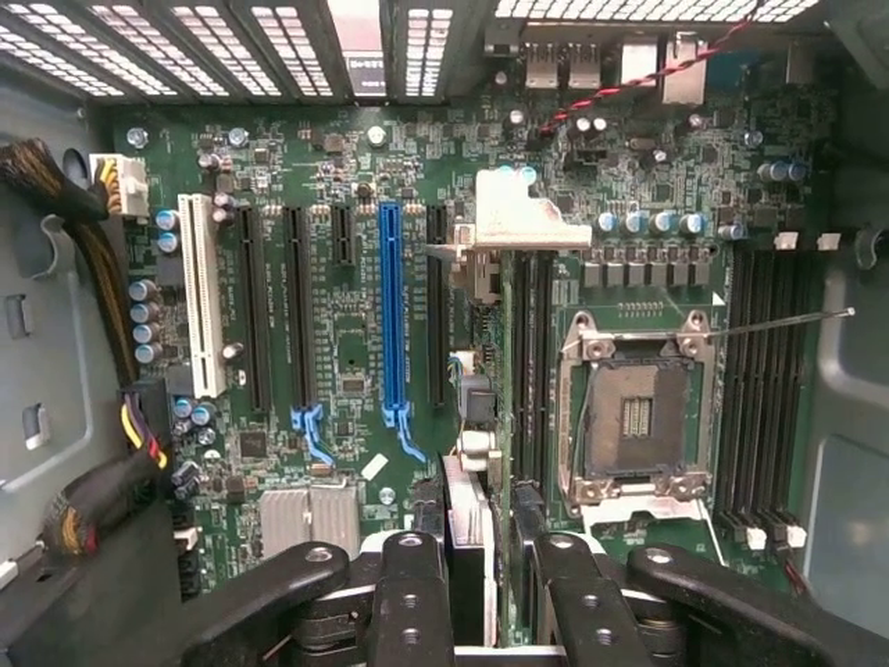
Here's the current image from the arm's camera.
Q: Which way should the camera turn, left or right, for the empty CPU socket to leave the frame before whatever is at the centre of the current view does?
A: left
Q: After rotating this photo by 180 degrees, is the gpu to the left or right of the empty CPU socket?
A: right
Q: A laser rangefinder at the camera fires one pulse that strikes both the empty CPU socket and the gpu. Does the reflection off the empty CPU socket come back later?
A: yes
